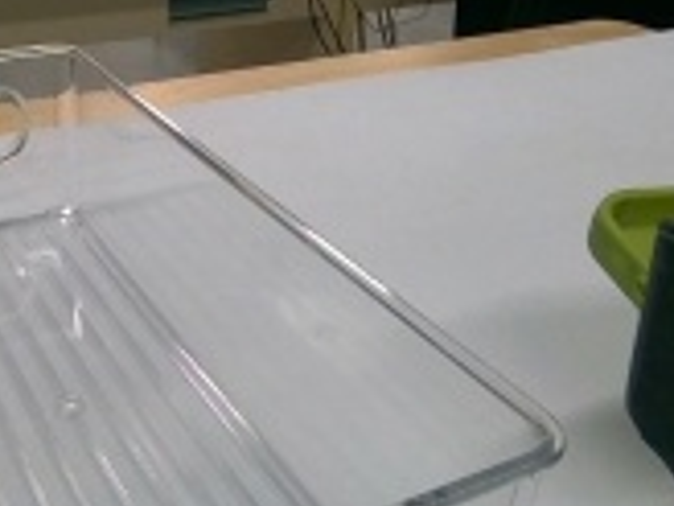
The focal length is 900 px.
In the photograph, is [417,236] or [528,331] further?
[417,236]

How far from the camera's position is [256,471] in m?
0.253

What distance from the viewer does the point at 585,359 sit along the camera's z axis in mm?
325

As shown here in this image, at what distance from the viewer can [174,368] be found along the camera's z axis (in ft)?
0.947

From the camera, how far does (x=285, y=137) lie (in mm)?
468

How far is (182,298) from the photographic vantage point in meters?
0.292

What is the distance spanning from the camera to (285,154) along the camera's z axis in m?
0.451

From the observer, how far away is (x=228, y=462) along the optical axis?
25.4 centimetres

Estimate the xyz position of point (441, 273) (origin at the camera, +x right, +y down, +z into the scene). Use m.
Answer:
(0.038, 0.008, 0.364)

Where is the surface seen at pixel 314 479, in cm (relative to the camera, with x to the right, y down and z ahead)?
(-0.7, 6.0, 24.6)

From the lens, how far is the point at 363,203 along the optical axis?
41.0cm

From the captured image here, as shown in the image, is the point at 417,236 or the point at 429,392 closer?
the point at 429,392

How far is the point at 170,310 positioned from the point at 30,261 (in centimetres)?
6.9

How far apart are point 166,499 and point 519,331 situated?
0.490ft

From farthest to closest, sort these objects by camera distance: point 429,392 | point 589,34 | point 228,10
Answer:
point 228,10 > point 589,34 > point 429,392

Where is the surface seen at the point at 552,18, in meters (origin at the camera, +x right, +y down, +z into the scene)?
(0.357, -0.403, 1.624)

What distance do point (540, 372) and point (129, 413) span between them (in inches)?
5.36

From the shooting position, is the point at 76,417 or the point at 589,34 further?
the point at 589,34

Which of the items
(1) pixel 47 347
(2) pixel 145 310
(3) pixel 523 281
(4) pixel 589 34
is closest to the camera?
(1) pixel 47 347

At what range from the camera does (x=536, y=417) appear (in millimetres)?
172

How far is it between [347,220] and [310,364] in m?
0.170

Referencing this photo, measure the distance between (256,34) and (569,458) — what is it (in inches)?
61.47

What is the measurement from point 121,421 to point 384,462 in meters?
0.087
